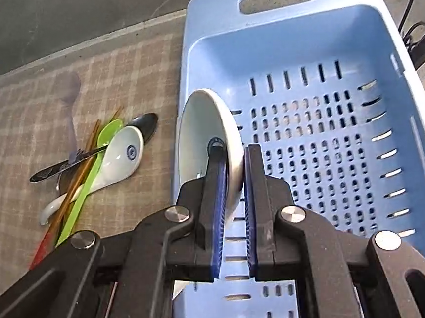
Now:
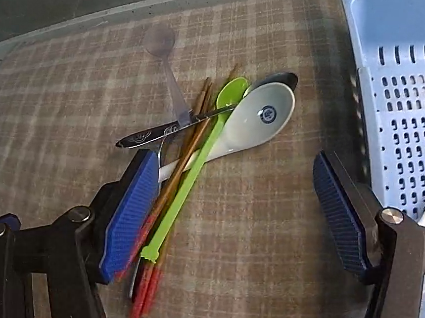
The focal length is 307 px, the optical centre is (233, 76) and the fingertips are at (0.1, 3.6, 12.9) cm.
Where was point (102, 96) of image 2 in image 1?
[31, 138]
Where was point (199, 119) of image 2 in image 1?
[85, 157]
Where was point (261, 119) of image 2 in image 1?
[128, 157]
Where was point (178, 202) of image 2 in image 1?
[68, 226]
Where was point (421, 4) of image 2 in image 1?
[274, 31]
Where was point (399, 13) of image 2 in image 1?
[251, 45]
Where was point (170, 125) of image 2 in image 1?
[63, 163]
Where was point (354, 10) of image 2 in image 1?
[193, 55]
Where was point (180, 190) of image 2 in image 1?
[69, 217]
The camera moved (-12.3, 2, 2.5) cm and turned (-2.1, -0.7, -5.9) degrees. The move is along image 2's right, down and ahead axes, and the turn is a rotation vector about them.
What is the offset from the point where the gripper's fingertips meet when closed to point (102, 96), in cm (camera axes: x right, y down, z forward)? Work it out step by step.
Match in image 1: (31, 138)
Lens distortion: too large to triangulate
Depth ≈ 30.9 cm
Right of the camera ≈ -14.2 cm
Down from the camera ≈ 2.2 cm
From the fingertips = (right, down, depth) - fingertips = (-14.2, 2.2, 30.9) - (0.1, 3.6, 12.9) = (-14.3, -1.4, 18.0) cm
Between the fingers? no
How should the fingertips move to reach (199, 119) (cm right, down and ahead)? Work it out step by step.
Match in image 1: (85, 157)
Lens distortion: too large to triangulate
Depth ≈ 24.7 cm
Right of the camera = (x - centre x) * depth / focal length = (199 - 233) * 24.7 / 307 = -2.7 cm
Down from the camera = (y - centre y) * depth / focal length = (119 - 76) * 24.7 / 307 = 3.5 cm
From the fingertips = (right, down, depth) - fingertips = (-2.7, 3.5, 24.7) - (0.1, 3.6, 12.9) = (-2.8, -0.1, 11.8) cm
Between the fingers? no
